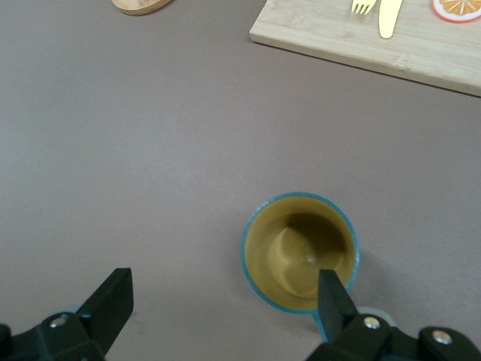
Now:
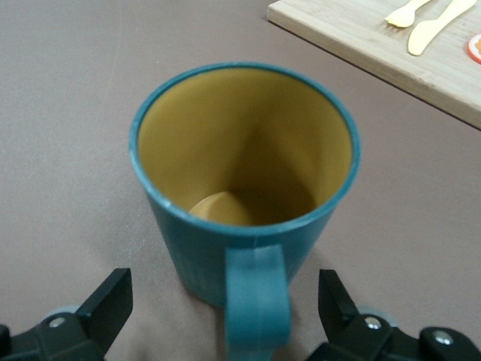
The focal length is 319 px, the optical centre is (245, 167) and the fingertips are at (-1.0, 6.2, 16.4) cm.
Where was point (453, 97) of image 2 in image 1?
[427, 74]
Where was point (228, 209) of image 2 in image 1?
[294, 241]
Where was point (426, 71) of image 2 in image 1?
[400, 54]
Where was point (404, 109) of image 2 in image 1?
[390, 96]
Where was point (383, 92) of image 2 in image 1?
[370, 83]
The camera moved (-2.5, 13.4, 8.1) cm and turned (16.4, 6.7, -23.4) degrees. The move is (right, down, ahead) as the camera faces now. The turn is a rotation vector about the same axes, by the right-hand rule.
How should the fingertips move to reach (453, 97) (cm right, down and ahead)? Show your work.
Same point in image 1: (427, 74)
Lens distortion: small
With the camera's turn undone = (427, 74) rotated by (-16.4, -6.7, 23.4) degrees = (382, 235)
Disparity in y = 235 - 97 = 138 px
Pixels from centre = 235 - 167 = 68 px
Depth = (focal length * move down - pixels from centre * move ahead) / disparity = (319 * 13.4 - 68 * 8.1) / 138 = (4274.6 - 550.8) / 138 = 3723.8 / 138 = 27.0 cm
Right of the camera ≈ 17.9 cm
Down from the camera ≈ -6.0 cm
From the fingertips = (right, down, depth) - fingertips = (17.9, -6.0, 27.0) - (-1.0, 6.2, 16.4) = (18.9, -12.2, 10.6) cm
Between the fingers? no
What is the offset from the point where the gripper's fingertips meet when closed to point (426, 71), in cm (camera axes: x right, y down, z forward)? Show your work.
Same point in image 1: (400, 54)
Lens distortion: small
With the camera's turn undone = (400, 54) rotated by (-16.4, -6.7, 23.4) degrees = (365, 207)
Disparity in y = 207 - 71 = 136 px
Pixels from centre = 207 - 167 = 40 px
Depth = (focal length * move down - pixels from centre * move ahead) / disparity = (319 * 13.4 - 40 * 8.1) / 136 = (4274.6 - 324) / 136 = 3950.6 / 136 = 29.0 cm
Right of the camera ≈ 16.7 cm
Down from the camera ≈ -8.8 cm
From the fingertips = (right, down, depth) - fingertips = (16.7, -8.8, 29.0) - (-1.0, 6.2, 16.4) = (17.7, -15.0, 12.6) cm
Between the fingers? no
